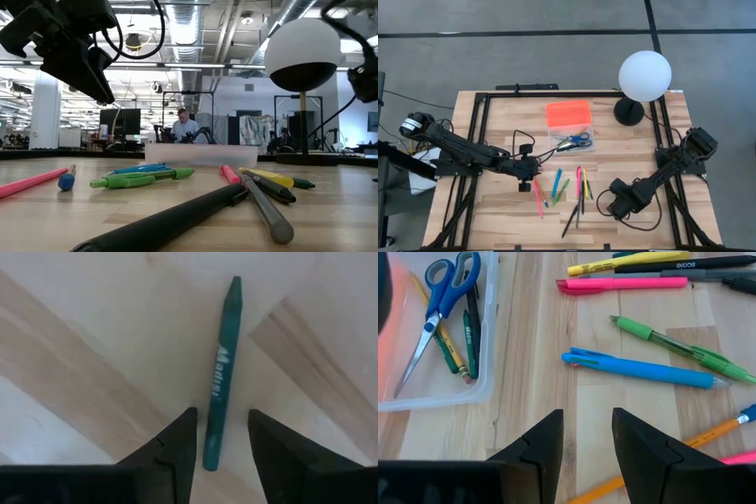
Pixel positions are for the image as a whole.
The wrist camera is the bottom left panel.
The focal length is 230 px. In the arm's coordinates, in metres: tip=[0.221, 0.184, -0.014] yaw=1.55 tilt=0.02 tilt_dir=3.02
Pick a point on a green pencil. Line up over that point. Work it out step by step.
Green pencil: pixel (220, 378)
Where the gripper would land: (224, 418)
Error right in the image ≈ -0.003 m
Error up in the image ≈ 0.022 m
Image right, in the arm's axes = (cos(yaw), sin(yaw)) = (cos(1.55), sin(1.55)) = (0.021, 1.000)
Image up, in the arm's axes = (-sin(yaw), cos(yaw)) = (-1.000, 0.021)
Move = error right * image right + error up * image up = -0.003 * (0.021, 1.000) + 0.022 * (-1.000, 0.021) = (-0.022, -0.003) m
Goal = tip + move = (0.221, 0.184) + (-0.022, -0.003) = (0.199, 0.181) m
Length of the move = sqrt((-0.022)^2 + (-0.003)^2) = 0.022 m
Lined up to begin with (within 0.02 m)? 0.022 >= 0.02, so no
